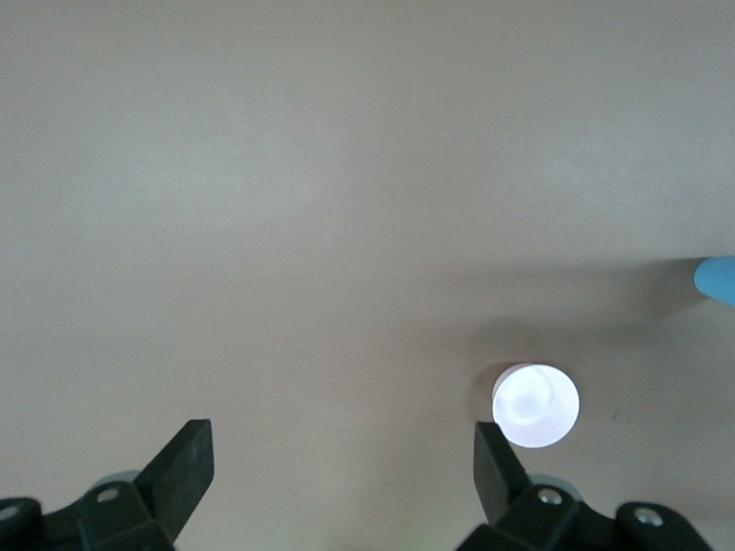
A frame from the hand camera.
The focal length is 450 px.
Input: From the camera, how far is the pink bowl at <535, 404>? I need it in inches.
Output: 24.9
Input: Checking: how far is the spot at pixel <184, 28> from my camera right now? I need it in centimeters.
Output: 56.8
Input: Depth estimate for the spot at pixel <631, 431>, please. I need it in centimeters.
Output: 65.3
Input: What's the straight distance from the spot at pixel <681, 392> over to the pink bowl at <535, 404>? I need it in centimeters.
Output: 22.0
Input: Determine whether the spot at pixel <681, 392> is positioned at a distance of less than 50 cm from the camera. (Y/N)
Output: N
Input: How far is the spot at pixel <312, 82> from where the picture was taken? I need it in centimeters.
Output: 57.9
